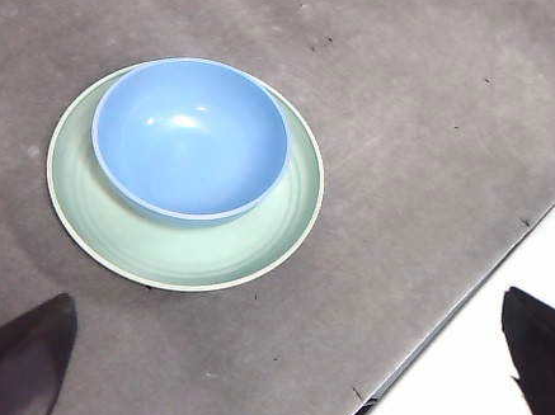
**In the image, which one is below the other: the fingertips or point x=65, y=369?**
point x=65, y=369

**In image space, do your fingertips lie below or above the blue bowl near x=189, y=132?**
below

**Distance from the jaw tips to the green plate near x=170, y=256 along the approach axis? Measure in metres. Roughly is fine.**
0.25 m

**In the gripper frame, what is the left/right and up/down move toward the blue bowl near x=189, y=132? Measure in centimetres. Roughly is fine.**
8 cm left; 6 cm down

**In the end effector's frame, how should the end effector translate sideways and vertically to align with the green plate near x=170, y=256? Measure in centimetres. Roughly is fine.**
8 cm left; 13 cm down

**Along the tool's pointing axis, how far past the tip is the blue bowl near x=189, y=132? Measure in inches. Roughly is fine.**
13 in

